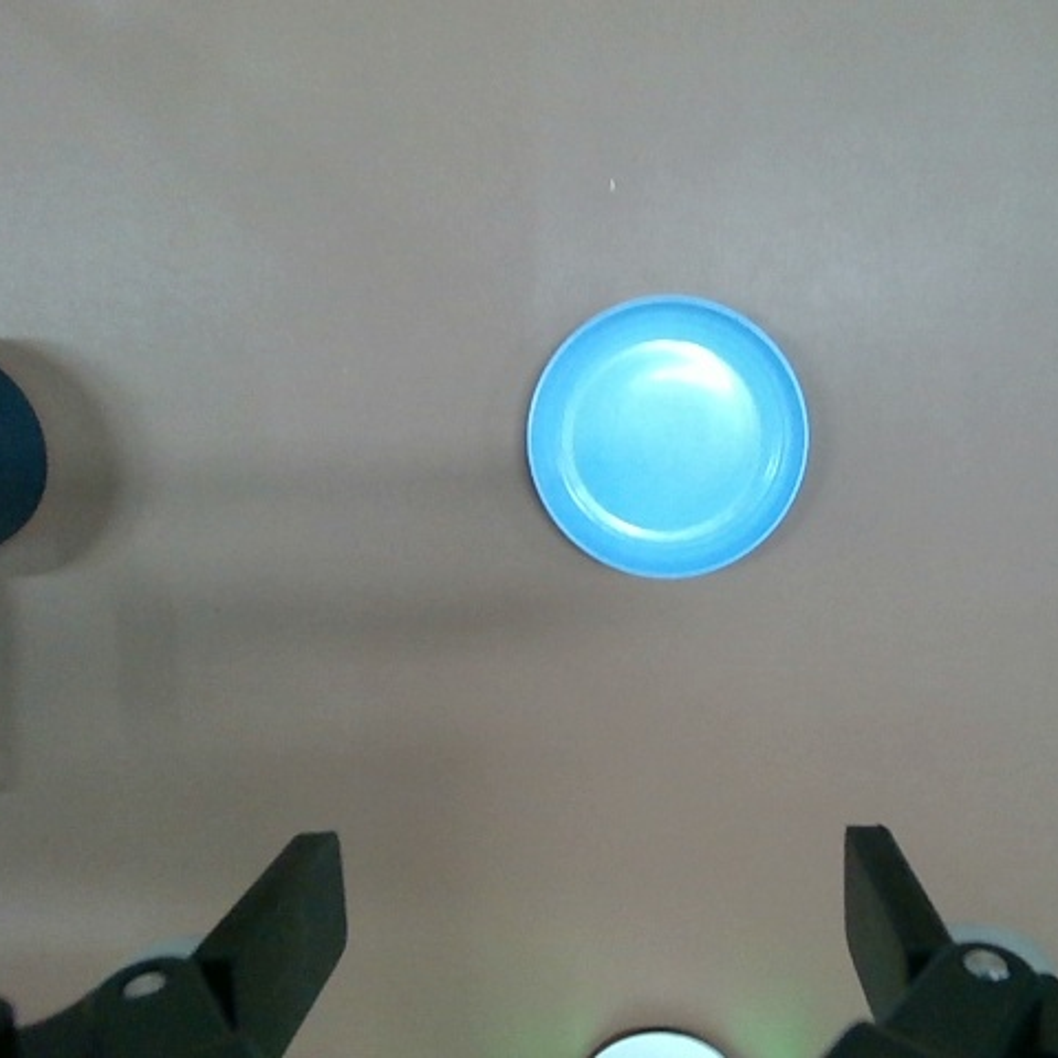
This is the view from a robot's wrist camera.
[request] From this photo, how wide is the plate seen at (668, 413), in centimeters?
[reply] Probably around 19.5 cm.
